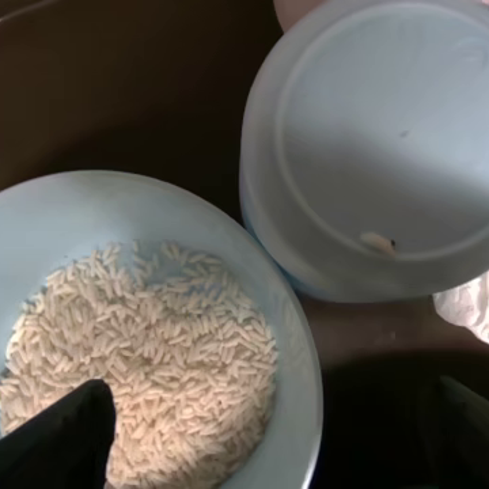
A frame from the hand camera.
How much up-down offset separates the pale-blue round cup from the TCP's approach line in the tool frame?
up 2.2 cm
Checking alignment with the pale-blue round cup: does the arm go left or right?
left
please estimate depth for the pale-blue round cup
approximately 12.6 cm
